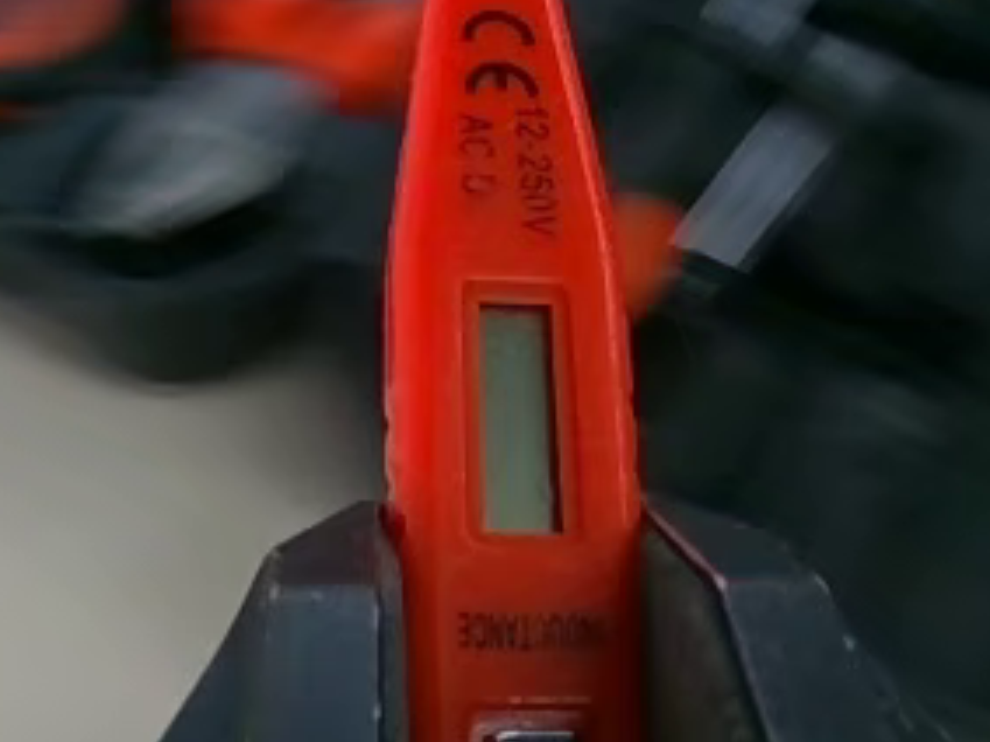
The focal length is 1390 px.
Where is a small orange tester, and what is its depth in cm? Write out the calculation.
Location: (519, 435)
Endpoints: (390, 385), (628, 374)
Span in the image = √((628 - 390)² + (385 - 374)²) = 238 px
Real span ≈ 1.6 cm
Depth = focal length · real span / span in the image = 1390 · 1.6 / 238 = 9.3 cm
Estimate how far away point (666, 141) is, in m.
0.251
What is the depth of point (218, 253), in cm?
22.7
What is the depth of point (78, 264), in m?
0.222
